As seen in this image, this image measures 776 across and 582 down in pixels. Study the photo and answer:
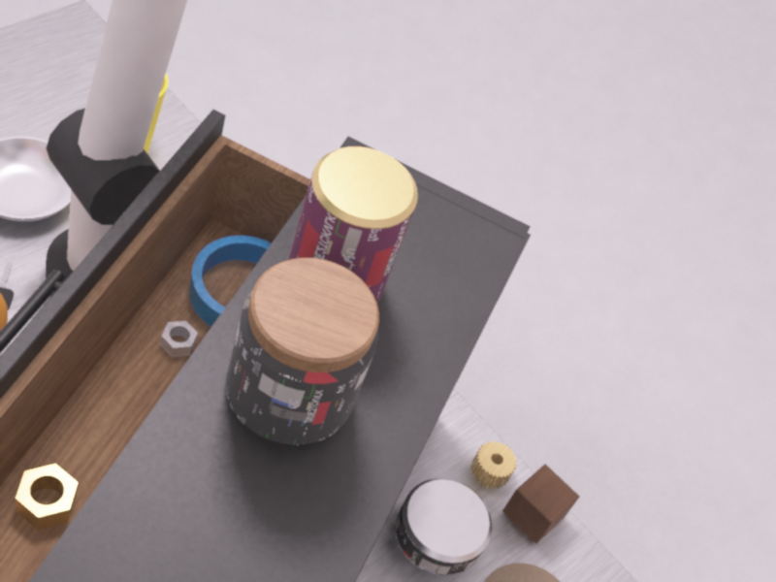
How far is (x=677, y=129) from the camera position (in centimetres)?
263.7

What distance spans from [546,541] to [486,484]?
0.078m

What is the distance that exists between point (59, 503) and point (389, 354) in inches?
10.24

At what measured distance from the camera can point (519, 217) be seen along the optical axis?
7.756ft

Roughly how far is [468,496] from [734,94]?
1871 mm

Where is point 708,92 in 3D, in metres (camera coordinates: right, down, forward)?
(0.711, -0.440, 2.741)

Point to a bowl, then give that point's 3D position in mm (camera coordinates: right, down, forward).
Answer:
(29, 180), at (-373, -115, 1286)

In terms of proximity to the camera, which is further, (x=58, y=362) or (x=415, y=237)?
(x=415, y=237)

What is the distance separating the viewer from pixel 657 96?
2.689 m

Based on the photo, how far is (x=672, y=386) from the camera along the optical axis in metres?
2.197

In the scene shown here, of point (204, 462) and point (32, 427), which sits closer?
point (204, 462)

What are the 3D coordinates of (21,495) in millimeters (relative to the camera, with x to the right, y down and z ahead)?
(-262, 146, 886)

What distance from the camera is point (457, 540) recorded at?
43.70 inches

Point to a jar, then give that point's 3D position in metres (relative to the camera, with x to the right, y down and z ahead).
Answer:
(302, 350), at (-0.052, 0.036, 0.754)

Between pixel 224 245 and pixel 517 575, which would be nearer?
pixel 224 245

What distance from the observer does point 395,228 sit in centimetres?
83.2

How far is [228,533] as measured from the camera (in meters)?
0.779

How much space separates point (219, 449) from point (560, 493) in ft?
1.457

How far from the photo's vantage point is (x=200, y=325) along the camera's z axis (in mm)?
1037
